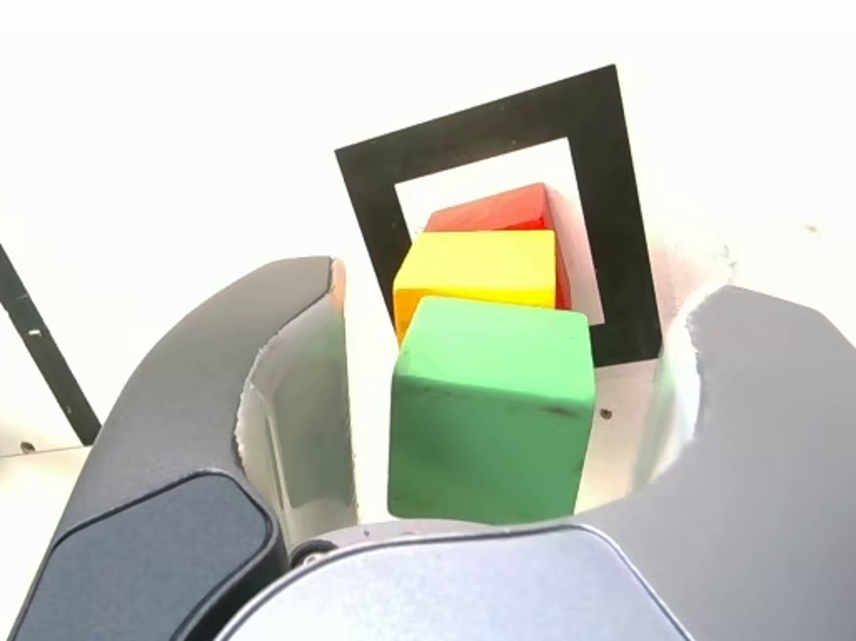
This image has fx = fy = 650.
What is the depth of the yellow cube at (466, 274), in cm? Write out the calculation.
Physical span: about 4.4 cm
Edges: (392, 290), (556, 255)
Span in pixels = sqrt((556 - 392)^2 + (290 - 255)^2) = 168 px
Depth = focal length * physical span / span in pixels = 650 * 4.4 / 168 = 17.0 cm
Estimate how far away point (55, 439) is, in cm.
35.4
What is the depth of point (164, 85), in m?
0.25
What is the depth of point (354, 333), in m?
0.27
